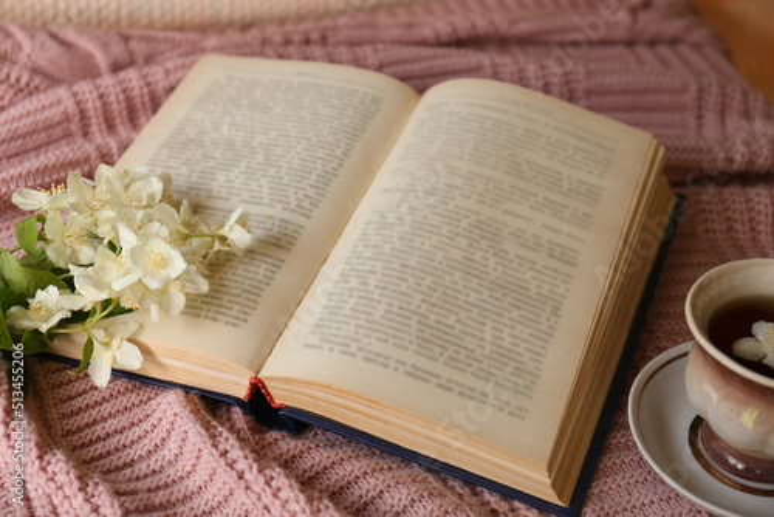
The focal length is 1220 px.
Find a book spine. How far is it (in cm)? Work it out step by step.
Pixel: (268, 409)
Edges: (248, 389), (296, 434)
Size in pixels = √((296 − 248)² + (434 − 389)²) = 66 px
Physical size ≈ 2.9 cm
Depth = focal length × physical size ÷ size in pixels = 1220 × 2.9 ÷ 66 = 53.6 cm
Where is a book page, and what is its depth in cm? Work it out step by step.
Pixel: (472, 268)
Edges: (361, 423), (584, 110)
Size in pixels = √((584 − 361)² + (423 − 110)²) = 384 px
Physical size ≈ 17.3 cm
Depth = focal length × physical size ÷ size in pixels = 1220 × 17.3 ÷ 384 = 55.0 cm
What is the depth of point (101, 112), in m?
0.665
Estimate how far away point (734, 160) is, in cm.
65.7
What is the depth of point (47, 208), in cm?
53.5
